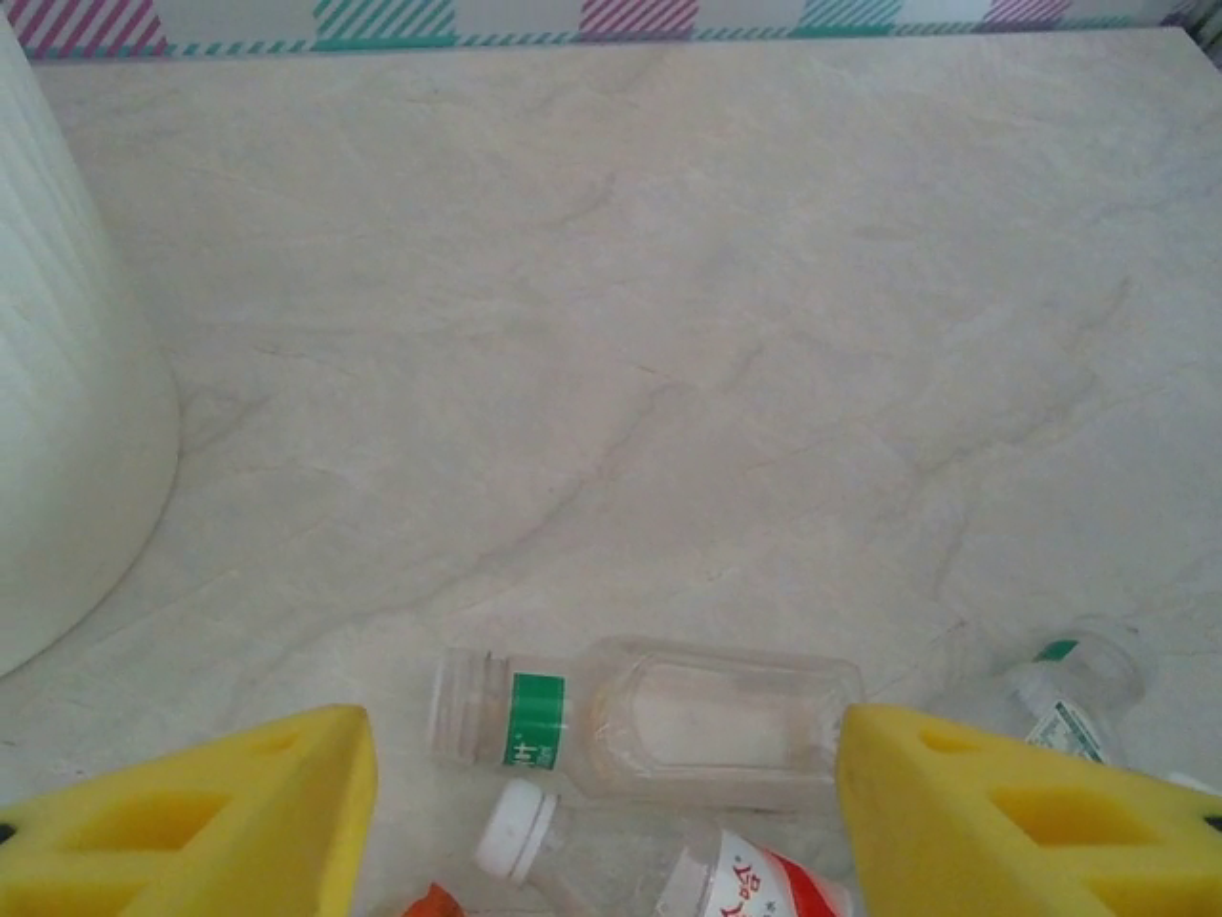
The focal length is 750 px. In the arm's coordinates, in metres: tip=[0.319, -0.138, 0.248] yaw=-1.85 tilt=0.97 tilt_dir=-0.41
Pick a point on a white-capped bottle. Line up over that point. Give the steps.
White-capped bottle: at (596, 860)
Where the gripper would land: (500, 826)
Offset right in the picture: about 0.040 m
Offset up in the picture: about -0.010 m
Picture right, in the arm's axes = (cos(yaw), sin(yaw)) = (cos(-1.85), sin(-1.85)) = (-0.276, -0.961)
Picture up, in the arm's axes = (-sin(yaw), cos(yaw)) = (0.961, -0.276)
Move = offset right * picture right + offset up * picture up = 0.040 * (-0.276, -0.961) + (-0.010) * (0.961, -0.276) = (-0.021, -0.036) m
Target = tip + move = (0.319, -0.138) + (-0.021, -0.036) = (0.298, -0.174) m
Length of the move = sqrt((-0.021)^2 + (-0.036)^2) = 0.042 m
Already lined up (within 0.02 m)? 0.042 >= 0.02, so no
